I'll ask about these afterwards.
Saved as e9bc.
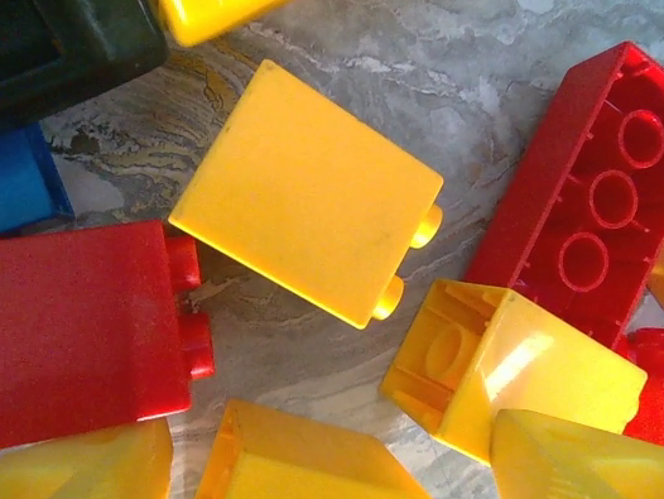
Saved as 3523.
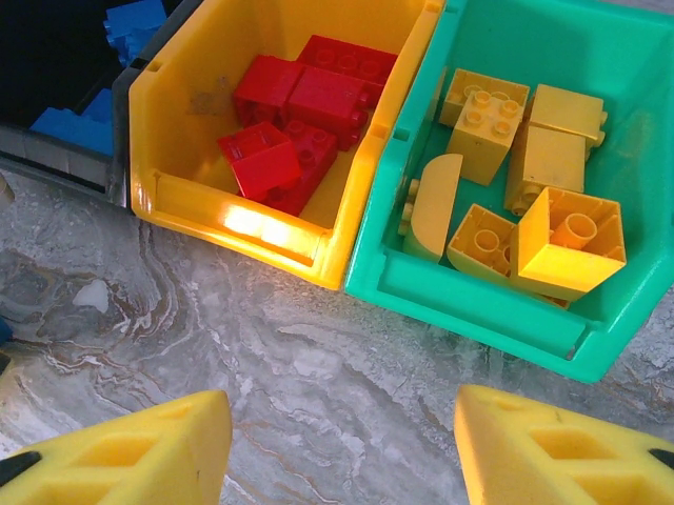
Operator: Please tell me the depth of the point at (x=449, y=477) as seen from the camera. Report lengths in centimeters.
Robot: 19.0 cm
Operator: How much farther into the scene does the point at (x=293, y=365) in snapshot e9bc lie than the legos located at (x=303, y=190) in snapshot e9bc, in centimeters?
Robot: 3.2 cm
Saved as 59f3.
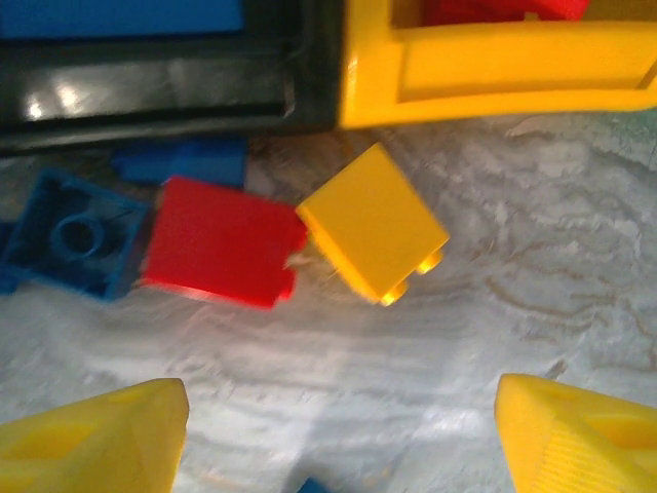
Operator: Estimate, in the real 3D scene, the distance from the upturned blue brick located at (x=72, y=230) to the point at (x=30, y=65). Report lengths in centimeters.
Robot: 4.7 cm
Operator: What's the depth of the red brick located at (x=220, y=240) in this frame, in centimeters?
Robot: 11.7 cm
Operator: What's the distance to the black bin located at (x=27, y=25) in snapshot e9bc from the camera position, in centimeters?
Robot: 6.8 cm
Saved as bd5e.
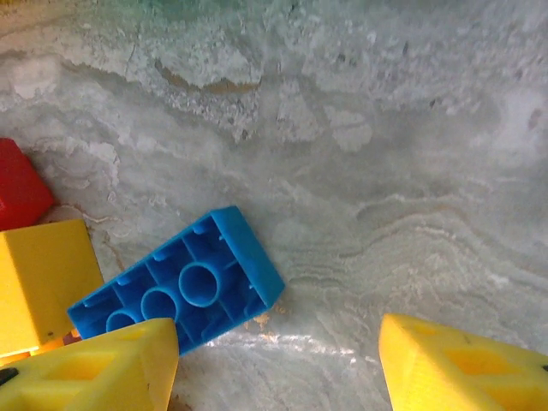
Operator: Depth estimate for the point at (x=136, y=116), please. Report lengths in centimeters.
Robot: 12.3 cm
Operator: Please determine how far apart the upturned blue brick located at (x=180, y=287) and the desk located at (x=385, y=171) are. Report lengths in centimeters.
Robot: 7.1 cm
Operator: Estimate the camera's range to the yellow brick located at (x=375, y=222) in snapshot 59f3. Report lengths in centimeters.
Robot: 12.4 cm
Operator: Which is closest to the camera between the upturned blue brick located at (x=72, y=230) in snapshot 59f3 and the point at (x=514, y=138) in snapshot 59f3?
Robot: the upturned blue brick located at (x=72, y=230) in snapshot 59f3
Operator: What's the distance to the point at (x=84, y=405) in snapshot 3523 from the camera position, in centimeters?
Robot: 20.8 cm
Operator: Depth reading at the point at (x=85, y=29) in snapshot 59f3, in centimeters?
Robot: 10.8 cm
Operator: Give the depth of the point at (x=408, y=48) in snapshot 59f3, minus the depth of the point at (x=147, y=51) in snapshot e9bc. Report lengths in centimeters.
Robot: 3.2 cm
